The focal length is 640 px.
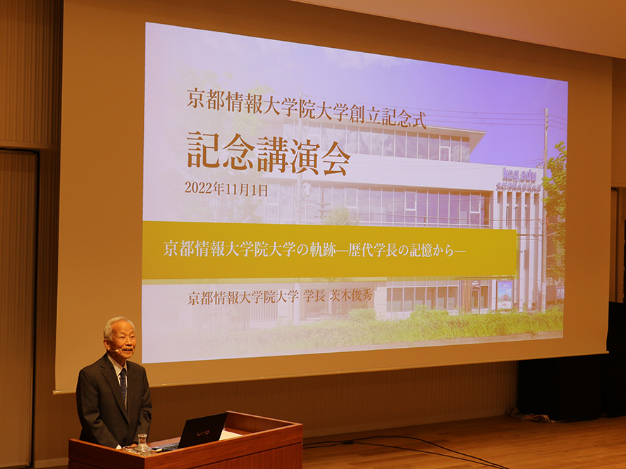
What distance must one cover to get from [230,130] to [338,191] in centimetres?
92

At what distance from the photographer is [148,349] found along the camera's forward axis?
4206 millimetres

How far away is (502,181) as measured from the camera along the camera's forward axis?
5.49 m

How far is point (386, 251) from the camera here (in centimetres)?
499

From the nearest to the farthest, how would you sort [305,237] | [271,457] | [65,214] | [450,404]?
[271,457], [65,214], [305,237], [450,404]

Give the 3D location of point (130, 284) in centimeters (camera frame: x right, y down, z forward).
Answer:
(-118, 32, 415)

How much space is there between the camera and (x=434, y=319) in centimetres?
519

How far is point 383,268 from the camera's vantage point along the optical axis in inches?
196

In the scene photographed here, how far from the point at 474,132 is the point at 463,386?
7.99ft

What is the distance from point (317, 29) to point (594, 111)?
288cm

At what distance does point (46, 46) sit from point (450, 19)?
9.75 feet

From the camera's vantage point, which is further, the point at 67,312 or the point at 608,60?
the point at 608,60

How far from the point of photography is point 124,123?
4107 millimetres

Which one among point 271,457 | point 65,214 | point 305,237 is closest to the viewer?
point 271,457

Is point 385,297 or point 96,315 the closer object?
point 96,315

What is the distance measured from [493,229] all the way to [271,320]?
214 centimetres

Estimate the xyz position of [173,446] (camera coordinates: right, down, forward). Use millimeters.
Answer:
(-623, 948, 2870)

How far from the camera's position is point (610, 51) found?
5813mm

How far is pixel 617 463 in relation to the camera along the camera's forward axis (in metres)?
4.89

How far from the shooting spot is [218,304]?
4405mm

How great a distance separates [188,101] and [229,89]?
1.00 feet

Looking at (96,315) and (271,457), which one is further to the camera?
(96,315)

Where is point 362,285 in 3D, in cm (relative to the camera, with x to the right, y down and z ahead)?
(38, 39, 489)
